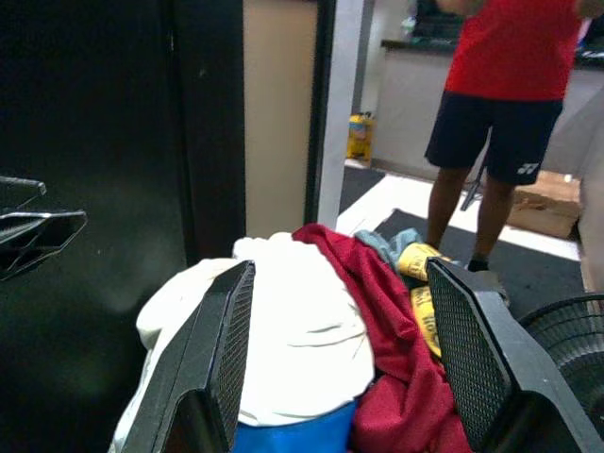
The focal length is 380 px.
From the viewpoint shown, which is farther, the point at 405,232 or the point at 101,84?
the point at 405,232

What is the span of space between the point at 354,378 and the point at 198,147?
32.2 cm

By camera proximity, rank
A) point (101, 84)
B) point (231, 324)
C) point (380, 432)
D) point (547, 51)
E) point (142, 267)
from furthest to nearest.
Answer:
point (547, 51)
point (142, 267)
point (101, 84)
point (380, 432)
point (231, 324)

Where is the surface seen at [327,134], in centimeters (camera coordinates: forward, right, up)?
(129.0, 9.3, 29.5)

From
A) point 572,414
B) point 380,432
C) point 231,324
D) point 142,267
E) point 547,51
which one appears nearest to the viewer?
point 572,414

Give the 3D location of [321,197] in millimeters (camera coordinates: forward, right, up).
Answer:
(1383, 76, 90)

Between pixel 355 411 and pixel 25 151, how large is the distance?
1.054 ft

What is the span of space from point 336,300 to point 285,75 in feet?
2.706

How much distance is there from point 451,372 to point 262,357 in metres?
0.232

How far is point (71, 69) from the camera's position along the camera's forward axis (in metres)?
0.308

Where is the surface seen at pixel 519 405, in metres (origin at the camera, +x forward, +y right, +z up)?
(0.068, 0.039, -0.032)

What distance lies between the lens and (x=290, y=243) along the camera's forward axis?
0.441 metres

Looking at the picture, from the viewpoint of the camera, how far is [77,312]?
36.7 cm

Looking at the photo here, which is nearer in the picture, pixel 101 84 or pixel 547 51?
pixel 101 84

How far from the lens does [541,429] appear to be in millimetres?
67

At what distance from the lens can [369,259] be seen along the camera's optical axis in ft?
1.250

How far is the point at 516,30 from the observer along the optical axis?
42.45 inches

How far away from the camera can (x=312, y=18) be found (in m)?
1.058

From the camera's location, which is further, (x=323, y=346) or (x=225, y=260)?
(x=225, y=260)

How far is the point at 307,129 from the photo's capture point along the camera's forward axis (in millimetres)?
1205

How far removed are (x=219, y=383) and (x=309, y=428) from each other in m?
0.233

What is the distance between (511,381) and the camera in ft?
0.227

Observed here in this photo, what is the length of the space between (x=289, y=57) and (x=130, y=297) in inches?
32.35
